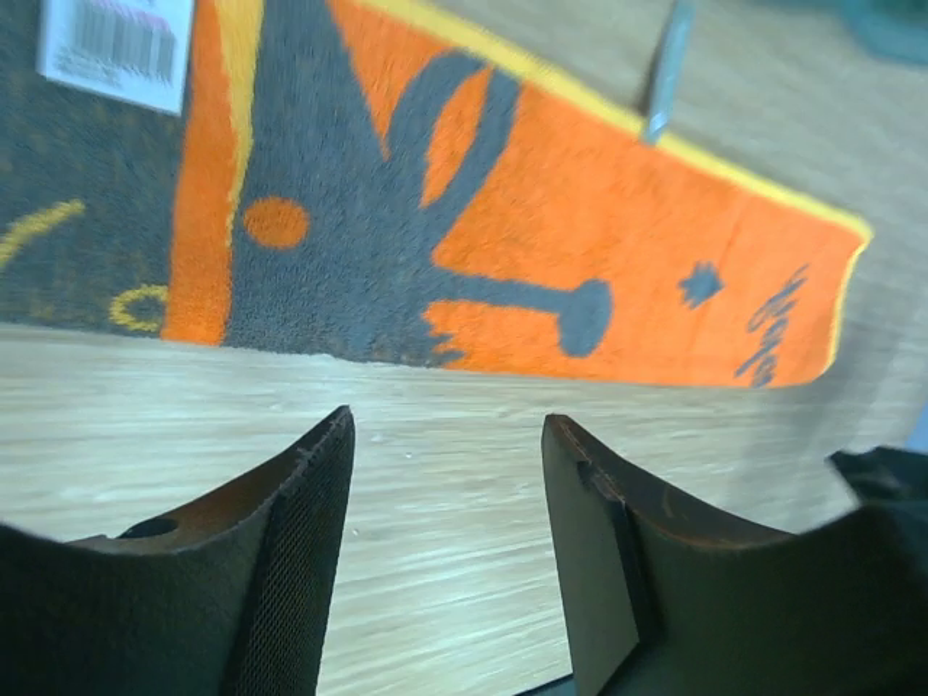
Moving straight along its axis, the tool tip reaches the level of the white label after 0.07 m.
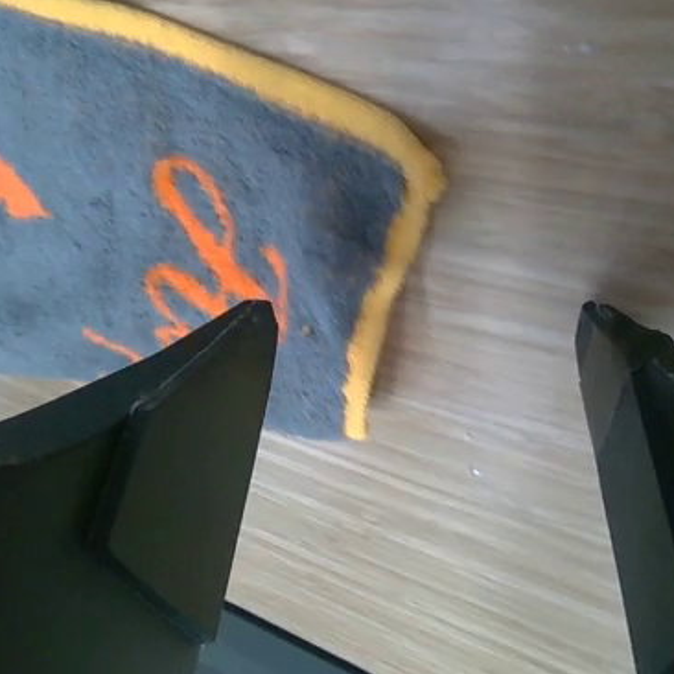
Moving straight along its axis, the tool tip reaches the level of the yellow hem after 0.04 m.
